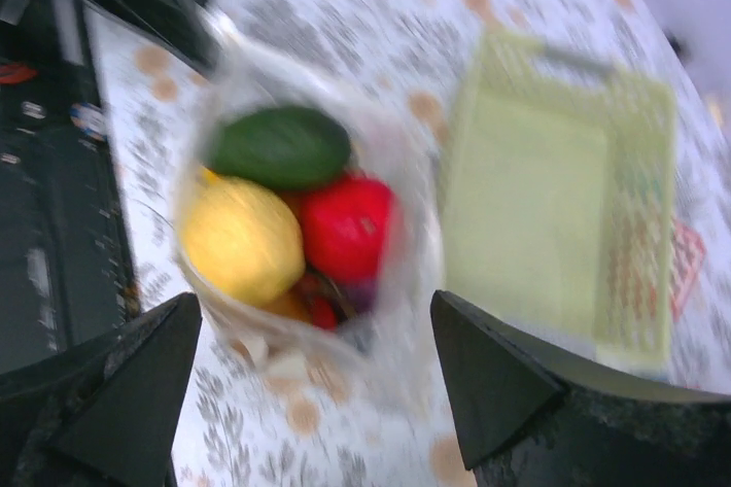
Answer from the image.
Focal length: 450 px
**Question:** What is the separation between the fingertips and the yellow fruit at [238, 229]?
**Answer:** 10.7 centimeters

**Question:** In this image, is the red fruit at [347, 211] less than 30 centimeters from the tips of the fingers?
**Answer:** yes

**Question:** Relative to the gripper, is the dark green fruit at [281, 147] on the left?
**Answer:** yes

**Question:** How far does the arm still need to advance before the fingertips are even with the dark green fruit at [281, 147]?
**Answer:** 13.1 centimeters

